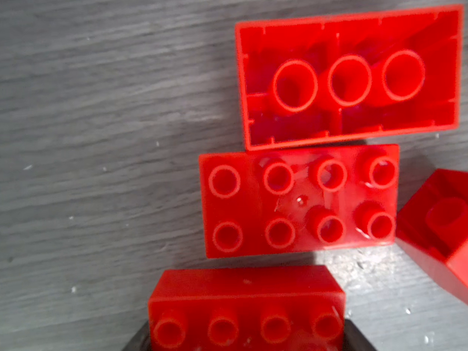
### Would the studs-up red brick located at <297, 199> make it through a 2 cm-wide passage? (Y/N)
N

### In the actual world, the studs-up red brick located at <297, 199> is how far from the red lego brick located at <242, 325>? Tell me briefly.
approx 4.2 cm

### Length of the studs-up red brick located at <297, 199>? Tell me briefly.
Maybe 6.2 cm.

### What is the depth value of the studs-up red brick located at <297, 199>? Tell me briefly.
I'd estimate 7.8 cm.

### Camera distance of the red lego brick located at <242, 325>? Tell me briefly.
It's about 8.1 cm away.

